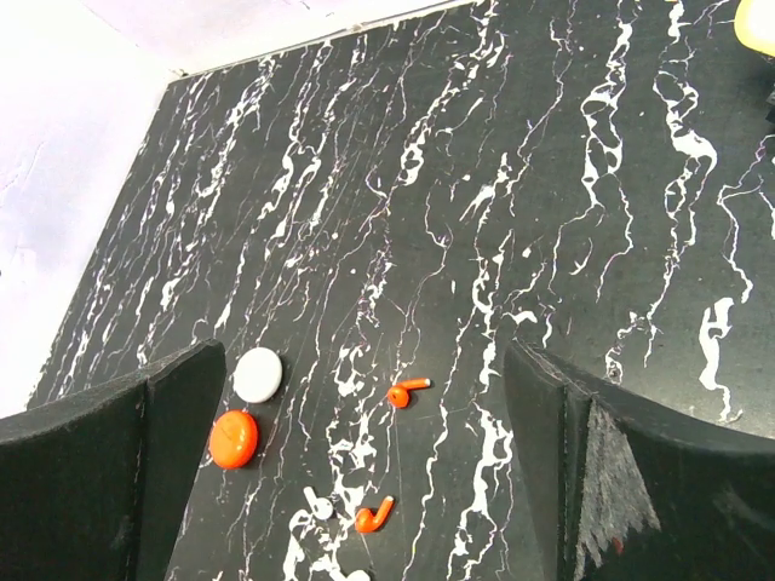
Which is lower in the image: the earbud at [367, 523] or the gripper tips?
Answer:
the earbud at [367, 523]
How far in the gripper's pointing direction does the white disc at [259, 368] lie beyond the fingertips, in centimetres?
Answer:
about 14.1 centimetres
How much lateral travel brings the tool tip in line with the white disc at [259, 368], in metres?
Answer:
left by 0.105 metres
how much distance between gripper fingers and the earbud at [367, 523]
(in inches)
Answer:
about 8.9 inches
